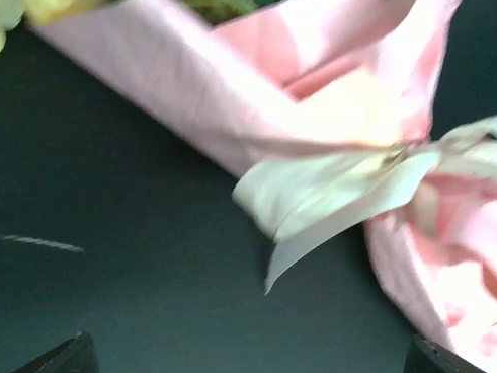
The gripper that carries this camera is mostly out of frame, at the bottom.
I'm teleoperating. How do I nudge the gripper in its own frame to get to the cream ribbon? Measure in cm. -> right: 2.0 centimetres, up: 1.0 centimetres and forward: 7.8 centimetres
